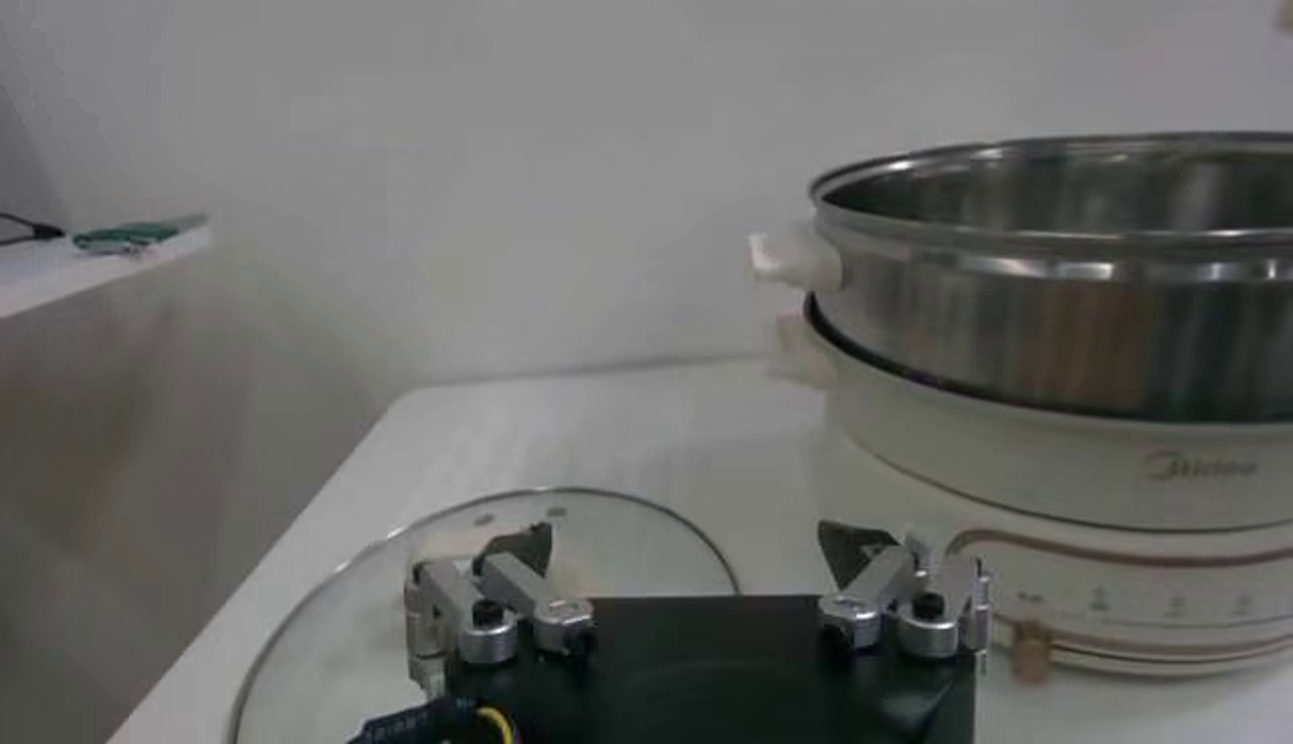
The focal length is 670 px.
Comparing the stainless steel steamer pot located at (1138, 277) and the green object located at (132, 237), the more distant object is the green object.
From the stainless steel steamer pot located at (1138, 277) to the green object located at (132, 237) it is 0.633m.
